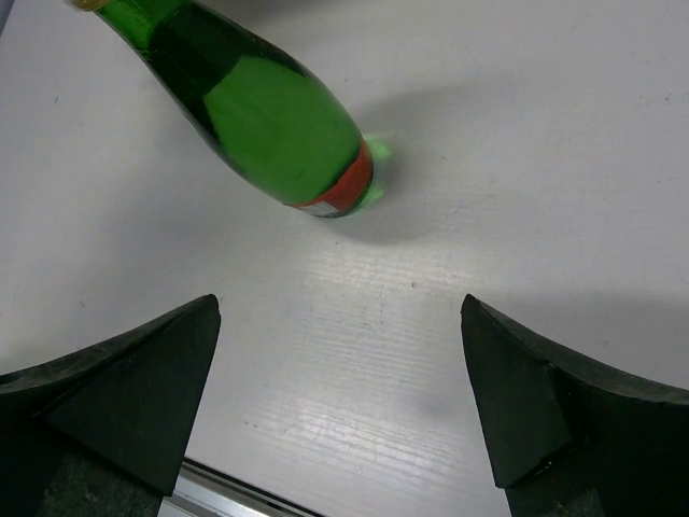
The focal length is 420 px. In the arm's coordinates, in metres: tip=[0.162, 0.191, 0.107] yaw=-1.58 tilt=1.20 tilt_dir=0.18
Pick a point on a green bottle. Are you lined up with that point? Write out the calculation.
Green bottle: at (259, 108)
Spot straight below the gripper: (428, 334)
Offset right in the picture ≈ -0.035 m
Offset up in the picture ≈ 0.089 m
Picture right, in the arm's axes = (cos(yaw), sin(yaw)) = (cos(-1.58), sin(-1.58)) = (-0.009, -1.000)
Picture up, in the arm's axes = (-sin(yaw), cos(yaw)) = (1.000, -0.009)
Move = offset right × picture right + offset up × picture up = -0.035 × (-0.009, -1.000) + 0.089 × (1.000, -0.009) = (0.089, 0.034) m
Target = tip + move = (0.162, 0.191) + (0.089, 0.034) = (0.251, 0.225) m
Length of the move = √(0.089² + 0.034²) = 0.095 m
Lined up (within 0.02 m)? 0.095 ≥ 0.02, so no
